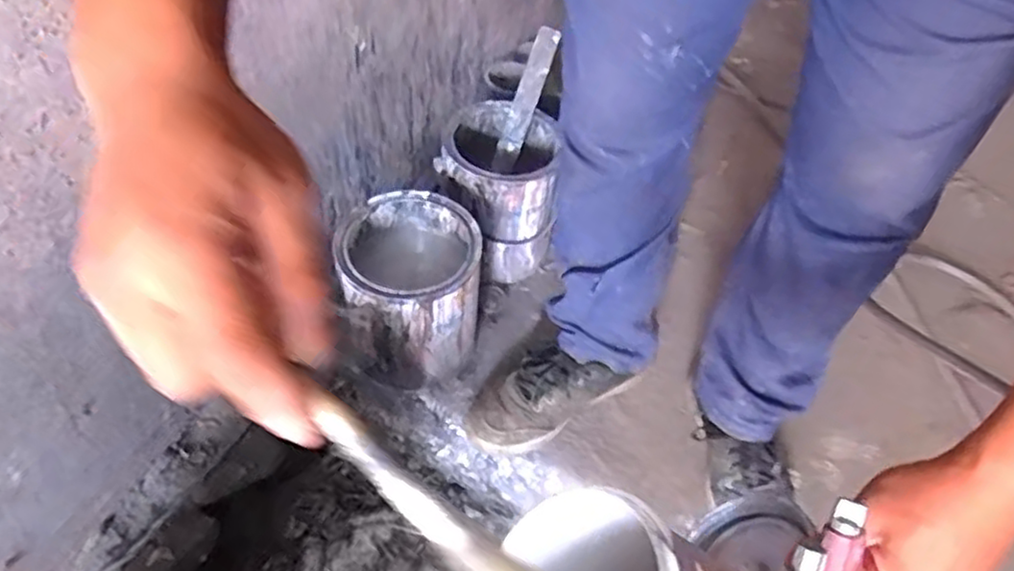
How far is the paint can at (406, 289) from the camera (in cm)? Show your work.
Opposite edges: (406, 189), (406, 389)
Physical size ≈ 24.5 cm
Size in pixels = 389 - 189 = 200 px
Focal length ≈ 700 px
Depth = focal length × physical size / size in pixels = 700 × 24.5 / 200 = 85.8 cm
